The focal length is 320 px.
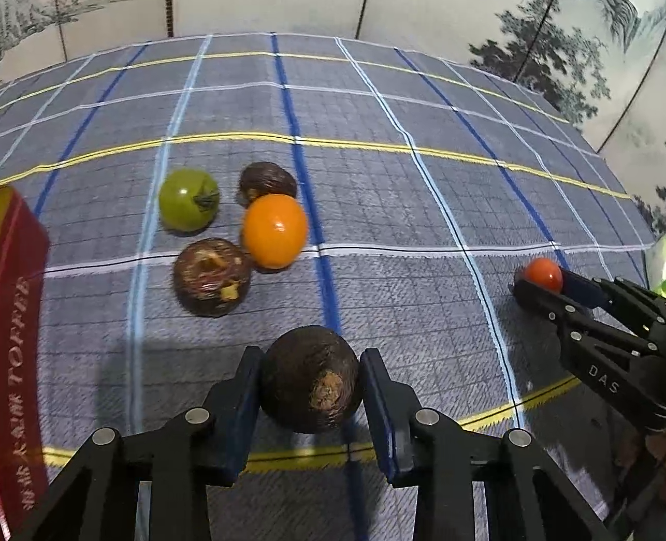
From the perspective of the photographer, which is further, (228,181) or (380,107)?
(380,107)

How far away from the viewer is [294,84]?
11.67 inches

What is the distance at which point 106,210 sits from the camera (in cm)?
16.9

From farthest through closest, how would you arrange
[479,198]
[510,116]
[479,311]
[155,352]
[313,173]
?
1. [510,116]
2. [479,198]
3. [313,173]
4. [479,311]
5. [155,352]

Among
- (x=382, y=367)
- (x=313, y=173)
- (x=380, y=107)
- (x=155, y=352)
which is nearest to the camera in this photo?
(x=382, y=367)

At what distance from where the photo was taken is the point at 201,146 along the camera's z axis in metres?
0.215

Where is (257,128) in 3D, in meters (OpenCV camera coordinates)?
(-0.061, -0.117, 0.238)

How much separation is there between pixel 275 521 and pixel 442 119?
1.236 ft

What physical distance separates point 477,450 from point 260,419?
9.4cm

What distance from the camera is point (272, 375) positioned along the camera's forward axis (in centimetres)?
9.8

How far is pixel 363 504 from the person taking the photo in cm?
11.3

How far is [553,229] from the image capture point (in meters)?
0.251

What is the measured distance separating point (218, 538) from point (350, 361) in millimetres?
100

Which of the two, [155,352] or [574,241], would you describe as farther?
[574,241]

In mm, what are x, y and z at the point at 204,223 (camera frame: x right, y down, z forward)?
(-72, -27, 168)

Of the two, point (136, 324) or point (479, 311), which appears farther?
point (479, 311)

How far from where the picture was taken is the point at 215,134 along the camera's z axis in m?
0.226

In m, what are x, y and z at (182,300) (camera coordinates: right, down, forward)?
(-0.077, 0.015, 0.150)

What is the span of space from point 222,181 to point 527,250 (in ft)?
0.780

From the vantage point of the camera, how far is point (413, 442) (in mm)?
70

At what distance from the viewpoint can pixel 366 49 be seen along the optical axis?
1.362ft

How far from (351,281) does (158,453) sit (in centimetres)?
13.4

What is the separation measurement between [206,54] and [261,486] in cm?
45.9
